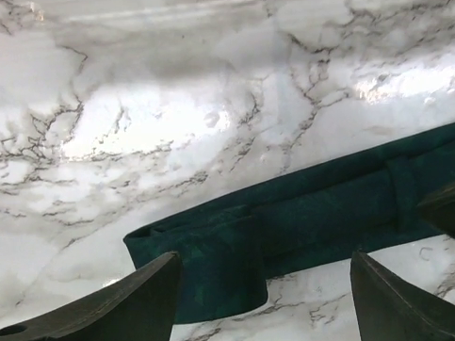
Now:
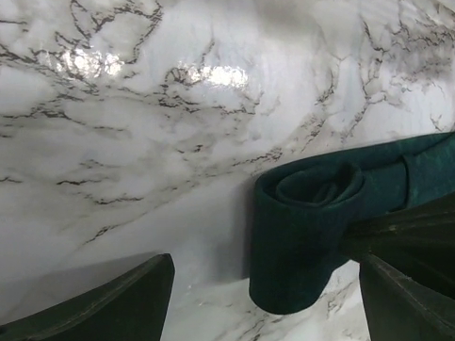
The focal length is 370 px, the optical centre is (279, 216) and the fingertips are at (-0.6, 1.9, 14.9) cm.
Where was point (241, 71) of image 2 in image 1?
[151, 122]
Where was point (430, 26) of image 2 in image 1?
out of view
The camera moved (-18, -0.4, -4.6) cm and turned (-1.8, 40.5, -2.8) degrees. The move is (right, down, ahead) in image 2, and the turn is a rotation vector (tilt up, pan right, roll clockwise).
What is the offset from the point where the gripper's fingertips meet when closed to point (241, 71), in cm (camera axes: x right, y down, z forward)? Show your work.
In image 1: (151, 122)
Lens distortion: small
Corrected for the turn = (151, 122) rotated by (1.8, -40.5, 2.8) degrees = (-345, 0)
Parallax in x = -345 - 241 = -586 px
Pixels from centre = -345 - 279 = -624 px
Depth = (focal length * move right - pixels from centre * move ahead) / parallax = (370 * (-18) - (-624) * (-4.6)) / (-586) = (-6660 - 2870.4) / (-586) = -9530.4 / (-586) = 16.3 cm
Right of the camera = (x - centre x) * depth / focal length = (241 - 279) * 16.3 / 370 = -1.7 cm
Down from the camera = (y - centre y) * depth / focal length = (71 - 216) * 16.3 / 370 = -6.4 cm
Offset = (right, down, depth) - fingertips = (-1.7, -6.4, 16.3) - (-0.6, 1.9, 14.9) = (-1.1, -8.3, 1.4) cm
Between the fingers? no
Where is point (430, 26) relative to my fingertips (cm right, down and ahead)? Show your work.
In image 1: out of view, so can't triangulate
Depth: about 26.4 cm
Right of the camera: about 11.0 cm
Down from the camera: about -13.7 cm
Offset = (right, down, depth) - fingertips = (11.0, -13.7, 26.4) - (-0.6, 1.9, 14.9) = (11.6, -15.6, 11.5) cm
Between the fingers? no
